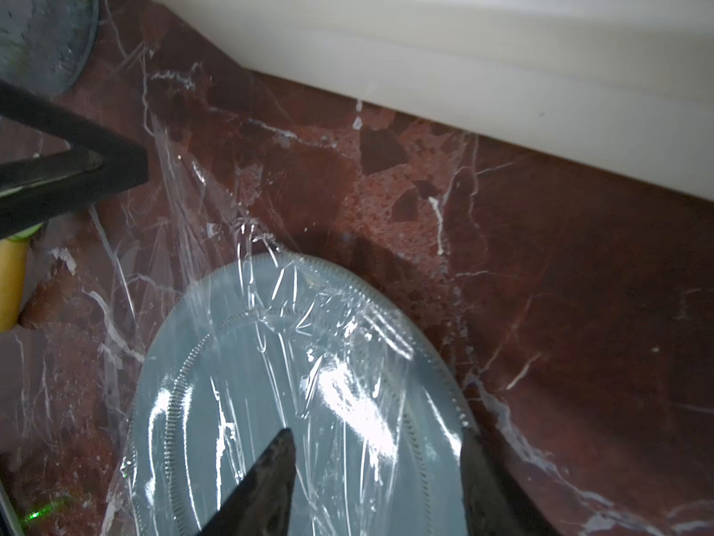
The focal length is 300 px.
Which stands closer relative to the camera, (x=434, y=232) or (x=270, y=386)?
(x=434, y=232)

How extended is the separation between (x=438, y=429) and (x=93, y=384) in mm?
294

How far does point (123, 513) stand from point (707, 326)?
0.368m

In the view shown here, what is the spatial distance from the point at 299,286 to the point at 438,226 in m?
0.075

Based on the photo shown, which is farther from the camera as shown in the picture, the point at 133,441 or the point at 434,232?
the point at 133,441

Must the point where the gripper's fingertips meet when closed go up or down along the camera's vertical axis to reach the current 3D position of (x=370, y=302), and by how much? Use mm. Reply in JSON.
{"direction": "up", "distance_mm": 37}

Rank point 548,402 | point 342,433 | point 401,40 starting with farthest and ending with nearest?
point 342,433, point 548,402, point 401,40

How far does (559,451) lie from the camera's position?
0.385ft

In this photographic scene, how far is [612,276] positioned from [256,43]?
187mm

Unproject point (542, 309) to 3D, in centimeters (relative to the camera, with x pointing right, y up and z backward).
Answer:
(7.9, -1.6, -12.3)

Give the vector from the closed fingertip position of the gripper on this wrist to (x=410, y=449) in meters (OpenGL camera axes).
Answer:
(0.017, -0.023, -0.036)

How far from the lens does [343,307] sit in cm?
14.5

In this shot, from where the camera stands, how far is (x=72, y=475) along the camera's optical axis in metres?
0.272

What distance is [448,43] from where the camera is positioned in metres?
0.083

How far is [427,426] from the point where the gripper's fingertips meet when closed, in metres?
0.040

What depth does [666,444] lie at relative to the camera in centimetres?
10.3

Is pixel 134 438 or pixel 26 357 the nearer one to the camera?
pixel 134 438

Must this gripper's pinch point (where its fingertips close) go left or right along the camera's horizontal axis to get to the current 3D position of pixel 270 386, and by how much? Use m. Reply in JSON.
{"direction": "left", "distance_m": 0.054}

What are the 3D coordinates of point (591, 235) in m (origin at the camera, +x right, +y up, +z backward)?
(0.095, 0.012, -0.116)

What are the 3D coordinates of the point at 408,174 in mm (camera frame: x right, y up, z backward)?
(26, 44, -152)

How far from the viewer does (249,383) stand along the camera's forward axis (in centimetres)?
17.4

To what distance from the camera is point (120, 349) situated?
251mm

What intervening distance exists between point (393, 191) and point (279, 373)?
0.359 feet

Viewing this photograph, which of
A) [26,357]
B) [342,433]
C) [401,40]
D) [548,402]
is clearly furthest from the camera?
[26,357]

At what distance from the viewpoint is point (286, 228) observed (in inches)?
7.27

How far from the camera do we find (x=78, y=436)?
0.271 m

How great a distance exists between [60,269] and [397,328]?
34.0 cm
